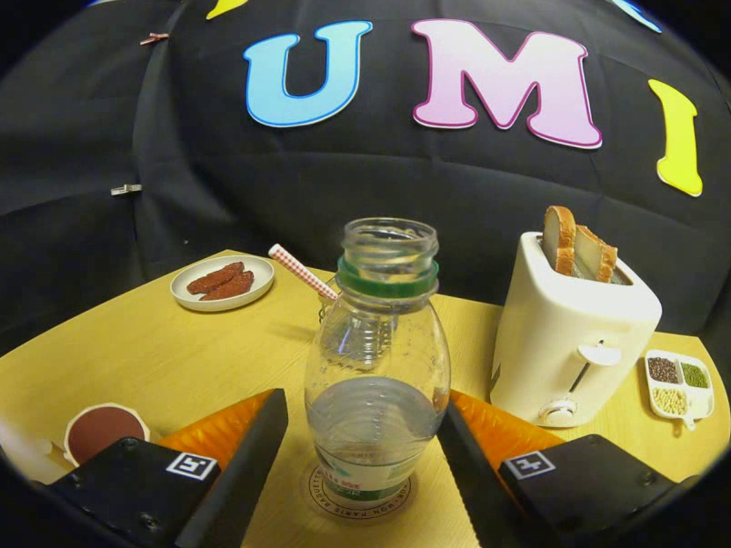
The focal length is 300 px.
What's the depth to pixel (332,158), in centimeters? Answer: 55.4 cm
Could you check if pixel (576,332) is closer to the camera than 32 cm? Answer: yes
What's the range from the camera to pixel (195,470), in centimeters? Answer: 5.9 cm
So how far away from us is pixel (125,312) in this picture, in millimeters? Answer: 442 mm
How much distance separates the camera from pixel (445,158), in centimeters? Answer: 47.5 cm
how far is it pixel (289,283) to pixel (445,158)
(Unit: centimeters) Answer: 39.1 cm
